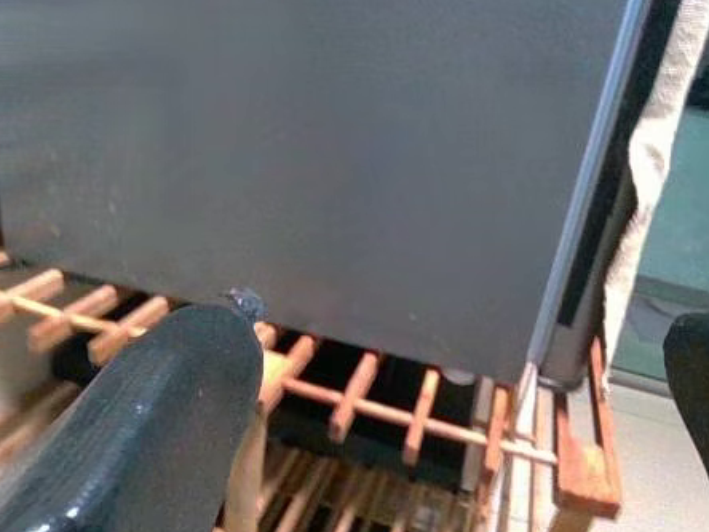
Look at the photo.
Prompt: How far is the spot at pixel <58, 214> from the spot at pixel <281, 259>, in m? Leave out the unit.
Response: 0.181

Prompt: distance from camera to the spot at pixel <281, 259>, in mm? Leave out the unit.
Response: 456

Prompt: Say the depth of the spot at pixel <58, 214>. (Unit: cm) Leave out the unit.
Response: 50.7

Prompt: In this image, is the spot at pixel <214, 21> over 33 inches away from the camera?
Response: No.

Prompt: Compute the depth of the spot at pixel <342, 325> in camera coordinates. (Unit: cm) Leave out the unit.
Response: 46.0

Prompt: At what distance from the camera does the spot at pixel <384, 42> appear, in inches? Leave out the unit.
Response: 14.8

